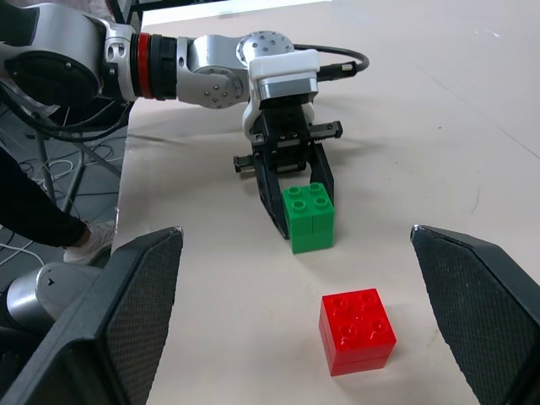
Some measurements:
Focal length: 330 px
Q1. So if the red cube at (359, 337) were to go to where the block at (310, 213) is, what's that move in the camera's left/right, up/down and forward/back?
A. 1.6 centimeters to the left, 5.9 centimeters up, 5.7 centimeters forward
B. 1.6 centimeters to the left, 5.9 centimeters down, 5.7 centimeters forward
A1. A

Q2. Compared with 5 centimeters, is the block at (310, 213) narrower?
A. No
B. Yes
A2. B

